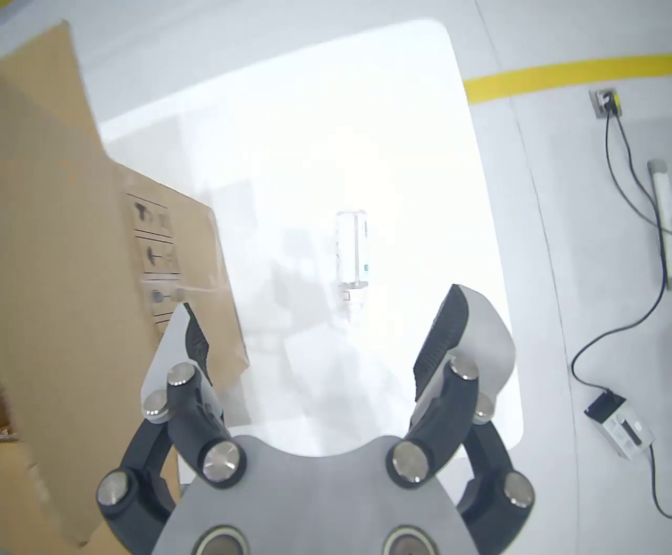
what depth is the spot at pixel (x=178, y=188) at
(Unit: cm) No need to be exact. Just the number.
37
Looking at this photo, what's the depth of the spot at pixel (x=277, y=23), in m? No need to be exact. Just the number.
1.02
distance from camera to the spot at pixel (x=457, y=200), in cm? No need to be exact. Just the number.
33
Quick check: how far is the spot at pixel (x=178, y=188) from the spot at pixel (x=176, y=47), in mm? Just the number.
1251
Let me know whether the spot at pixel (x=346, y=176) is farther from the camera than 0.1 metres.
yes
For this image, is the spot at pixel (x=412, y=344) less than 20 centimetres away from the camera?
no
